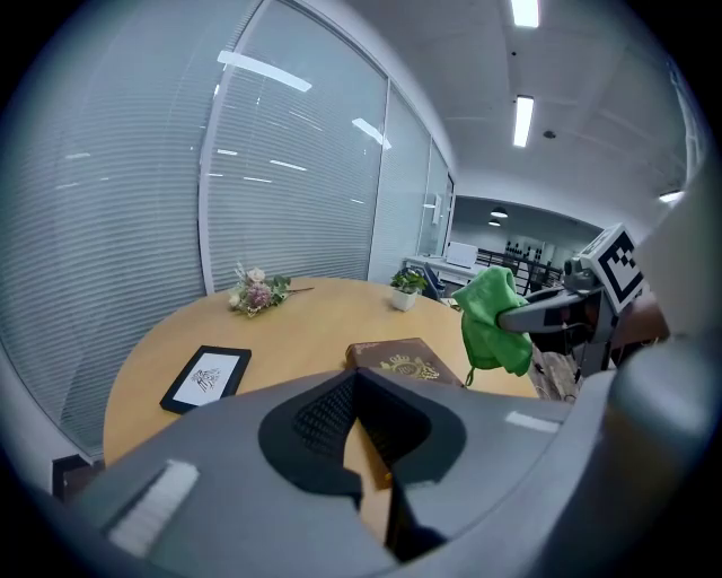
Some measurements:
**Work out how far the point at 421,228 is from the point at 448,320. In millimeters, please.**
around 1942 mm

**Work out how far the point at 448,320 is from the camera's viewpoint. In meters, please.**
around 0.539 m

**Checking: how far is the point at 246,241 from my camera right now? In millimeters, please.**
around 628 mm

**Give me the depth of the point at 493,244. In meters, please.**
around 3.691 m

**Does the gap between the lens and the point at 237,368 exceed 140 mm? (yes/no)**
yes

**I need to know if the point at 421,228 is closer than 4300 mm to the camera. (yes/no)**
yes

